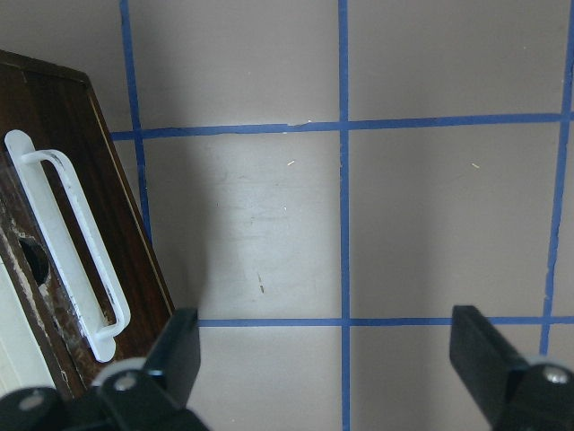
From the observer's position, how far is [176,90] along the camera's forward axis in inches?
18.22

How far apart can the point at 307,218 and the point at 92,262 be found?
227mm

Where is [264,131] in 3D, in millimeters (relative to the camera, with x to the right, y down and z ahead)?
(-33, -92, 466)

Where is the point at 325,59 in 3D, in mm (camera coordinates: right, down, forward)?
(33, -165, 448)

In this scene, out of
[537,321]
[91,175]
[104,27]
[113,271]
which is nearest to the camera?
[113,271]

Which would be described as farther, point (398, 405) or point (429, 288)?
point (398, 405)

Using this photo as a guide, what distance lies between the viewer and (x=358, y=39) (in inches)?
17.42

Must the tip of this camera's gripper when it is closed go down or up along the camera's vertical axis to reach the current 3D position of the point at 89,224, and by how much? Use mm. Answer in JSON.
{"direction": "up", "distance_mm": 30}

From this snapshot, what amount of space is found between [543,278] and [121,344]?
46.2cm

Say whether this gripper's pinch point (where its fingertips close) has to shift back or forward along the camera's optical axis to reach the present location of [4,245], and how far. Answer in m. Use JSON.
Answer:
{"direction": "forward", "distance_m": 0.129}

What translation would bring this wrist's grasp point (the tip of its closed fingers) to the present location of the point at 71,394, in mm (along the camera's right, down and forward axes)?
(-177, 96, 152)

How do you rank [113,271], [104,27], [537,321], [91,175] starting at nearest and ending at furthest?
[113,271] → [91,175] → [104,27] → [537,321]

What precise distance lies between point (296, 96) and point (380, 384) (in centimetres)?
36.3

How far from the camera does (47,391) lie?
0.096 meters

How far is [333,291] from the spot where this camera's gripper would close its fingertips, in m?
0.347

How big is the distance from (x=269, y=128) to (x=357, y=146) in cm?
9.9

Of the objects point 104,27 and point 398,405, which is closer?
point 104,27

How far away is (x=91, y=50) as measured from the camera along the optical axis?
0.460 m

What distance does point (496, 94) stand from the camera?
44.6cm

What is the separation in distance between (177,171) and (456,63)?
0.327 metres

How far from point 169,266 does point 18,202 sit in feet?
0.696

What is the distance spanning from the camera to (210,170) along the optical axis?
47.8cm

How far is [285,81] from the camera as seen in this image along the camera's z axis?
0.455 meters

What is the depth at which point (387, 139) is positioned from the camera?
18.17 inches

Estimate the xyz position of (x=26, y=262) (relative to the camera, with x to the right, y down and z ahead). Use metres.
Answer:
(-0.192, 0.035, 0.301)

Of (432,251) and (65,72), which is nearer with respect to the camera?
(65,72)

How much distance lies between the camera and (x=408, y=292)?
1.627 ft
